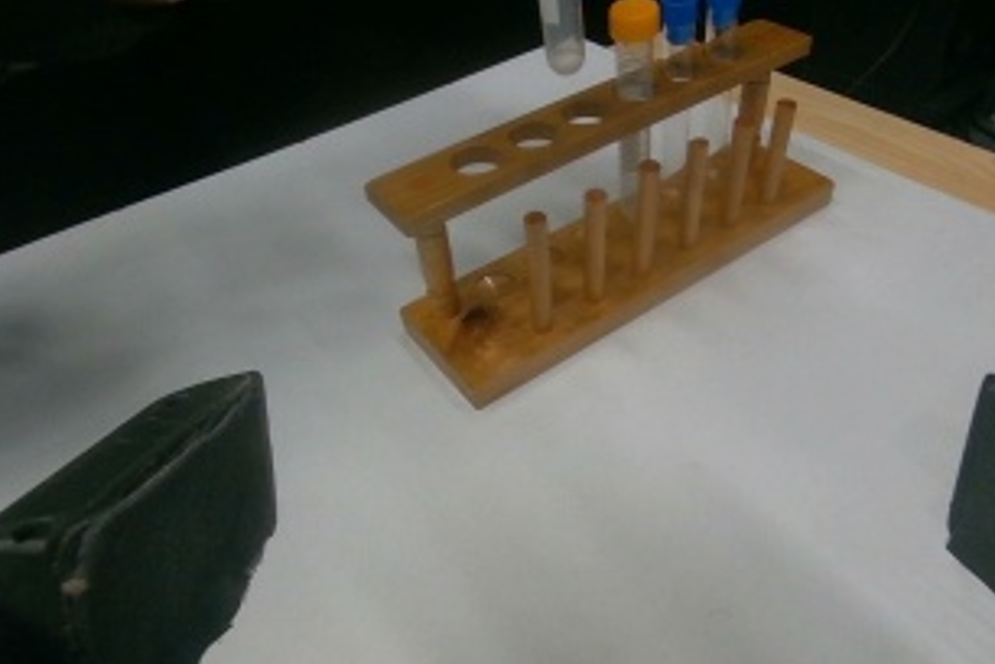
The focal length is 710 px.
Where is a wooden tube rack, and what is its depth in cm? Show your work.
Position in the image: (499, 320)
Endpoints: (427, 292), (786, 141)
Apparent span = sqrt((786 - 427)**2 + (292 - 141)**2) = 389 px
Physical span ~ 19.3 cm
Depth = focal length * physical span / apparent span = 710 * 19.3 / 389 = 35.2 cm
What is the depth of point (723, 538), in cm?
26.0
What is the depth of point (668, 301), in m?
0.352
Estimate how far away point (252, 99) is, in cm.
64.1
